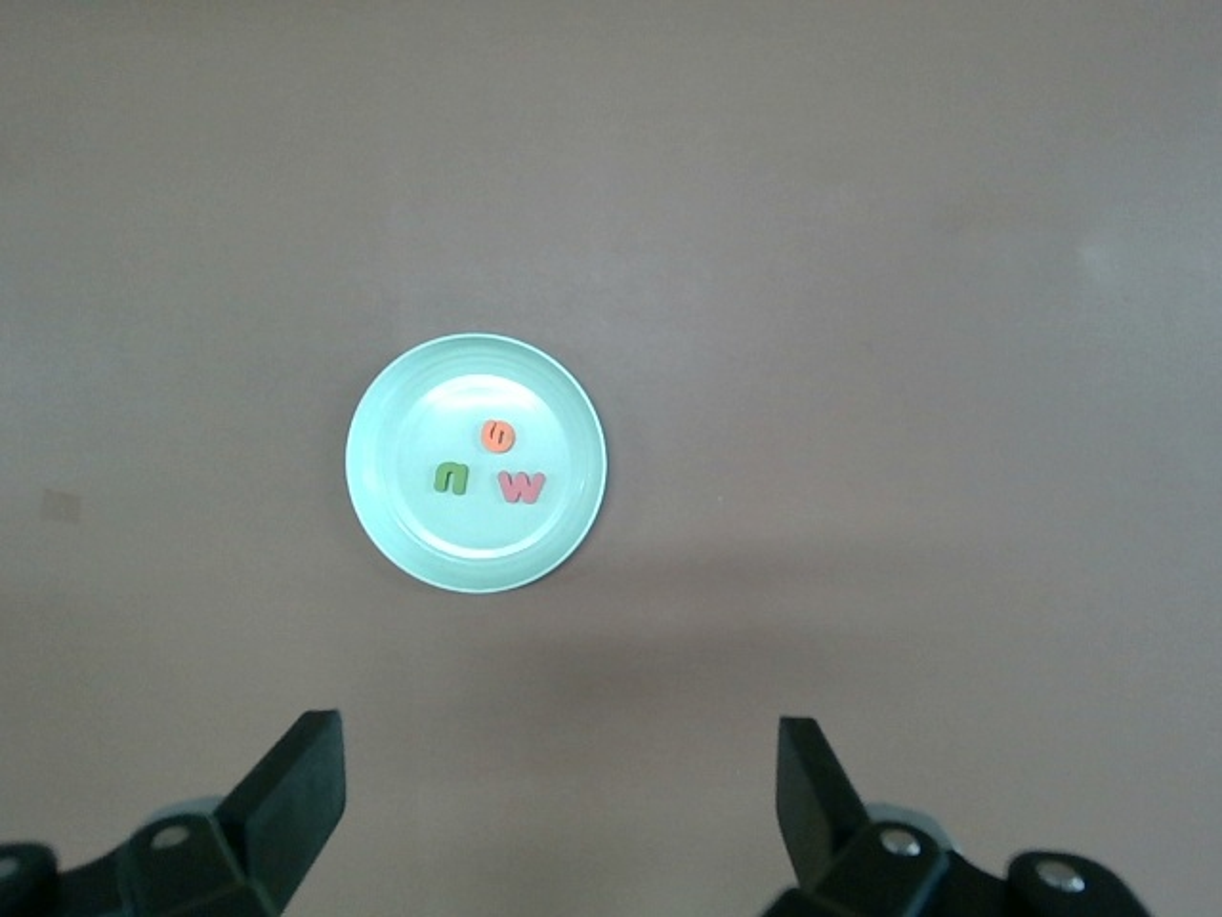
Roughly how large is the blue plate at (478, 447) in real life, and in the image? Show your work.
Physical size ≈ 19.8 cm
Opposite edges: (346, 463), (606, 463)
Apparent size = 606 - 346 = 260 px
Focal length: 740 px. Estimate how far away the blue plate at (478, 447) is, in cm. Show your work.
Distance = focal length · physical size / apparent size = 740 · 19.8 / 260 = 56.4 cm
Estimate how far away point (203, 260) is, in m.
0.576
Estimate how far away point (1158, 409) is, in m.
0.588
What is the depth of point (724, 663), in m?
0.597
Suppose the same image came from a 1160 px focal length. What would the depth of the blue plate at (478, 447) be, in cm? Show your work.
Distance = focal length · physical size / apparent size = 1160 · 19.8 / 260 = 88.3 cm
